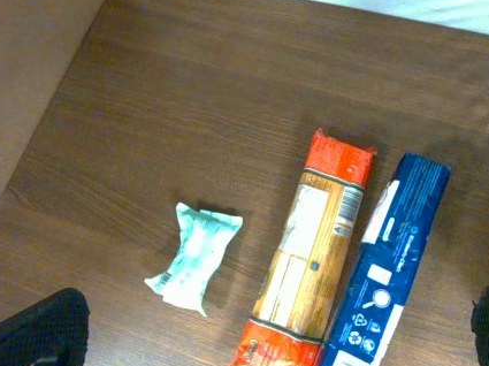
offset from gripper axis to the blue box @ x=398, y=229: 107 mm to the right / 149 mm down.
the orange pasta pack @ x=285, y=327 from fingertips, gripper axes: 10 mm to the left / 253 mm down / 221 mm forward.
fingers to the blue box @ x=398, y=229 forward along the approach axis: 255 mm.
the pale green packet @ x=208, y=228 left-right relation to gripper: Left.
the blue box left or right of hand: Right.
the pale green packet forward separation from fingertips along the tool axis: 305 mm.
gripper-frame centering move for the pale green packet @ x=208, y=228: 104 mm to the left / 181 mm down.
